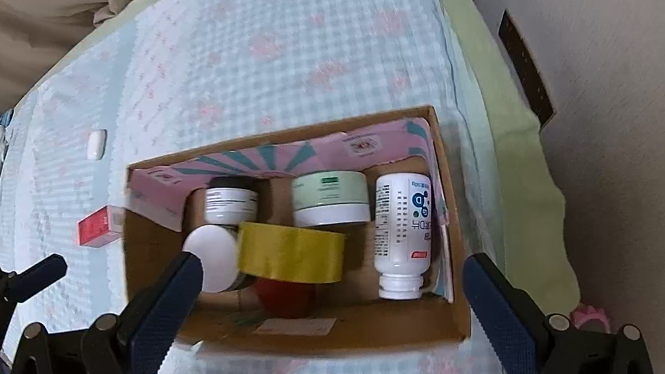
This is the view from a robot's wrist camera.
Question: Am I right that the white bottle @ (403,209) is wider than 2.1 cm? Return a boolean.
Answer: True

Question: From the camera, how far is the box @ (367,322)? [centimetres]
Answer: 22.4 cm.

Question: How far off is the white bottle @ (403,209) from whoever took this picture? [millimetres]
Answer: 242 mm.

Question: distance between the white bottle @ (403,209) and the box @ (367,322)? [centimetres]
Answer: 9.6 cm.

